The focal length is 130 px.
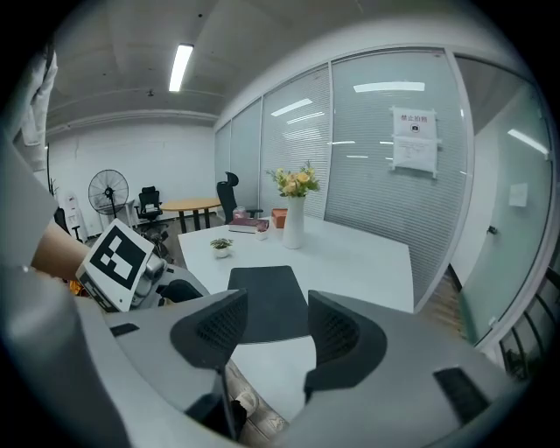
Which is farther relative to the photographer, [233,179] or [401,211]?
[233,179]

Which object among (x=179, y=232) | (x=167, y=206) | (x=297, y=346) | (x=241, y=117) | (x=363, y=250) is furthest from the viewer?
(x=179, y=232)

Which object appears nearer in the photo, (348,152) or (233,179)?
(348,152)

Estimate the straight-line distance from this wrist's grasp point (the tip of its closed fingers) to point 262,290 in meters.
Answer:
0.29

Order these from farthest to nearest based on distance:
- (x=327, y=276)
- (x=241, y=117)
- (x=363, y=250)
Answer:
(x=241, y=117) > (x=363, y=250) > (x=327, y=276)

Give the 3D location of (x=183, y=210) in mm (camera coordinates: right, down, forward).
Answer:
(-1124, -176, 1362)

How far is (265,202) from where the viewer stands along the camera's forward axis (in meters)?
1.94

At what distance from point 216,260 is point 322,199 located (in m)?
1.12

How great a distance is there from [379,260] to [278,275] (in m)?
0.47

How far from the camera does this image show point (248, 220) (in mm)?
846

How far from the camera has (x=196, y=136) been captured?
2.74 meters

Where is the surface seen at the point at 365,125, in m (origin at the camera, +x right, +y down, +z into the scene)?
(0.717, -0.822, 0.815)

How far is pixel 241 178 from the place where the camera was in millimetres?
2334

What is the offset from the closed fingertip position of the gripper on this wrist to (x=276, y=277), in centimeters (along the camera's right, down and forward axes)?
(0.0, 11.8, 30.5)

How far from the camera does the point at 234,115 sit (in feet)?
6.97

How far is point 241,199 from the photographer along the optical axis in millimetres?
2460

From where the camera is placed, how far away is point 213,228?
796mm

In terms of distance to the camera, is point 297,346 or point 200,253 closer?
point 297,346

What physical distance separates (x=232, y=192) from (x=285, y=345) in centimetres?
169.5

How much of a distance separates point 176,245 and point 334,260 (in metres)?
2.58

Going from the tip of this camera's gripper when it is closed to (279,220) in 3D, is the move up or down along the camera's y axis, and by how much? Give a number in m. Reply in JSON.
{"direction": "up", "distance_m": 0.081}

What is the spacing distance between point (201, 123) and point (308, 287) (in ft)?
14.06

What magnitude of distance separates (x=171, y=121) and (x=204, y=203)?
2.90 metres

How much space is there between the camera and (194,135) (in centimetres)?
270.4

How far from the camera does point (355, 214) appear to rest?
1.06 m

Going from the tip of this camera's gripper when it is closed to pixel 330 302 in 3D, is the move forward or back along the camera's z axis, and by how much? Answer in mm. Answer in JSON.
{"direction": "back", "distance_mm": 24}

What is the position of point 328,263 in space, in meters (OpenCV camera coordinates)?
(0.200, 0.154, 0.495)
